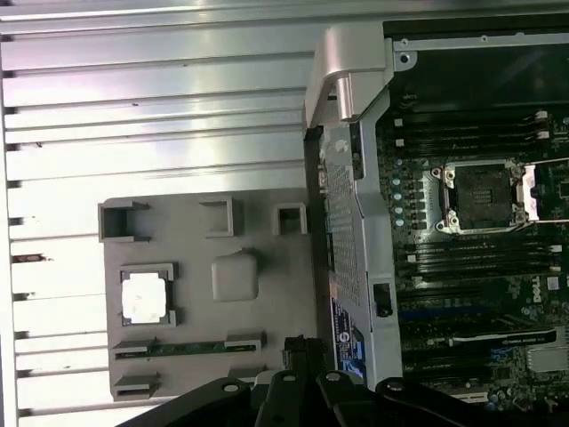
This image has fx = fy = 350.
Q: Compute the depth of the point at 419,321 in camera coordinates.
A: About 33.9 cm.
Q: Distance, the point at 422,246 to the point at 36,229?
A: About 40.5 cm.
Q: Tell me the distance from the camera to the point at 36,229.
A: About 36.9 cm.
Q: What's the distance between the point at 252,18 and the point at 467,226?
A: About 32.0 cm.
